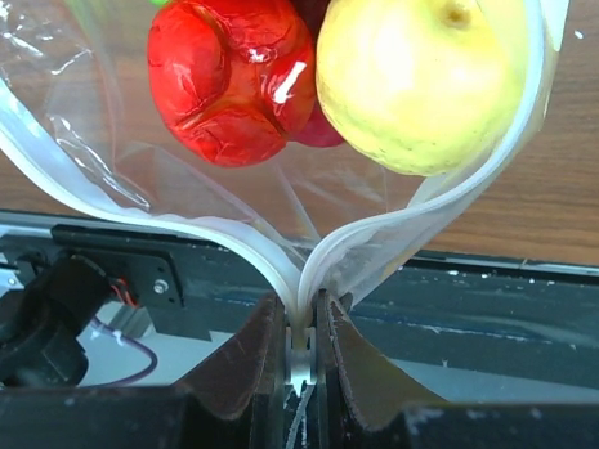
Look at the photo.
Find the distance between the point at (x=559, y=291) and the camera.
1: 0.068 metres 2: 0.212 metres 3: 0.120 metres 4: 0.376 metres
4
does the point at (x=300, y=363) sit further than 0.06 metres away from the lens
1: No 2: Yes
2
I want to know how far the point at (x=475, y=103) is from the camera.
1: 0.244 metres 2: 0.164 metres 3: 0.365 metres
2
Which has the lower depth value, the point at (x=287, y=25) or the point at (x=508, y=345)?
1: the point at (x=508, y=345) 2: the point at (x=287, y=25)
2
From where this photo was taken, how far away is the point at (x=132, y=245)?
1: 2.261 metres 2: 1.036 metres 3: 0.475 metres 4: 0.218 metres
3
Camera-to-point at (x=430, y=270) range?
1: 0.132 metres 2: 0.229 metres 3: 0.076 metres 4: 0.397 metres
4
